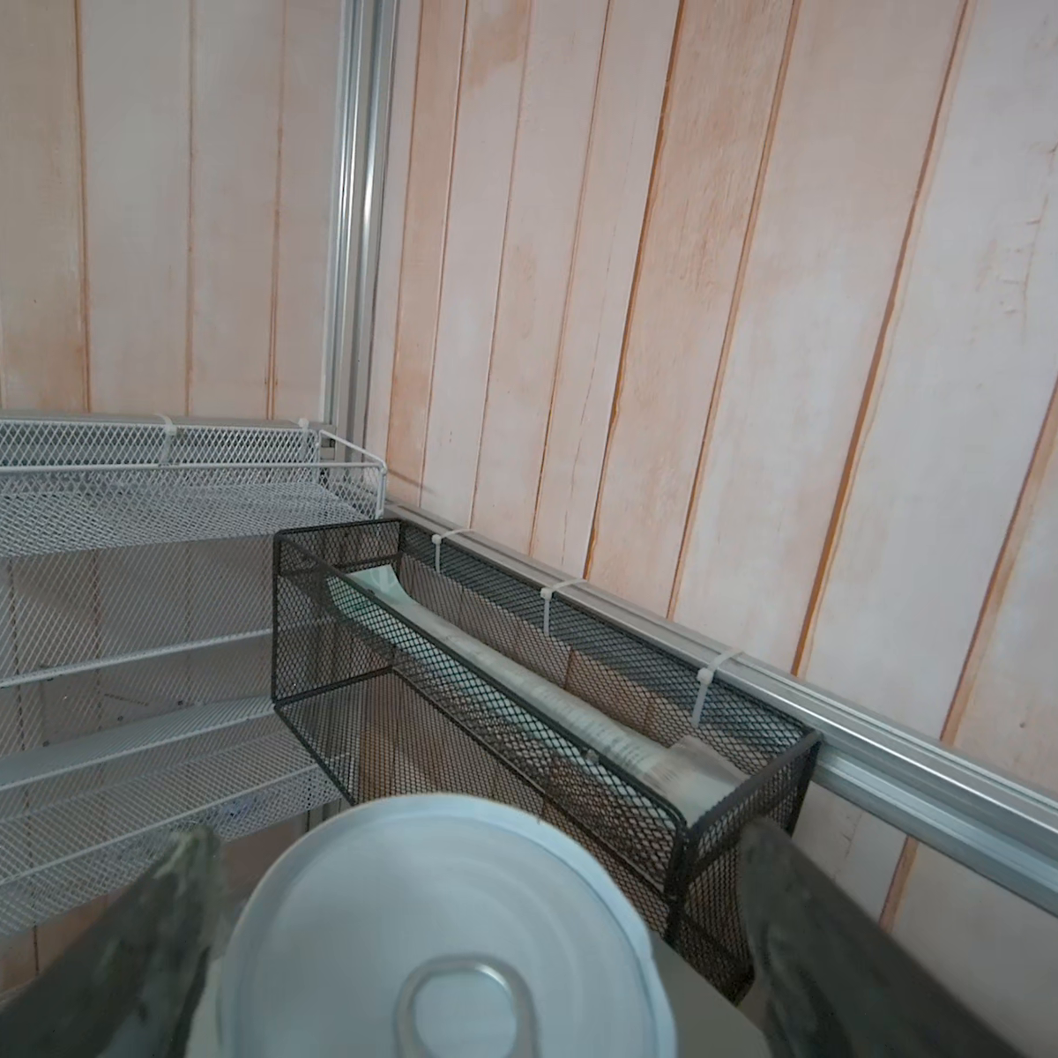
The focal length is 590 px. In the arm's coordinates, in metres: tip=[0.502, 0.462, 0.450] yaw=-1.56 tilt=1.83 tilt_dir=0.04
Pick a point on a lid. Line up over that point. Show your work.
Lid: pixel (430, 925)
Going straight down, the gripper lands at: (451, 981)
Gap right in the image ≈ -0.004 m
Gap up in the image ≈ 0.009 m
Image right, in the arm's axes = (cos(yaw), sin(yaw)) = (cos(-1.56), sin(-1.56)) = (0.011, -1.000)
Image up, in the arm's axes = (-sin(yaw), cos(yaw)) = (1.000, 0.011)
Move = gap right × image right + gap up × image up = -0.004 × (0.011, -1.000) + 0.009 × (1.000, 0.011) = (0.009, 0.004) m
Goal = tip + move = (0.502, 0.462) + (0.009, 0.004) = (0.511, 0.466) m
Distance to move = √(0.009² + 0.004²) = 0.010 m
Already lined up (within 0.02 m)? 0.010 < 0.02, so yes
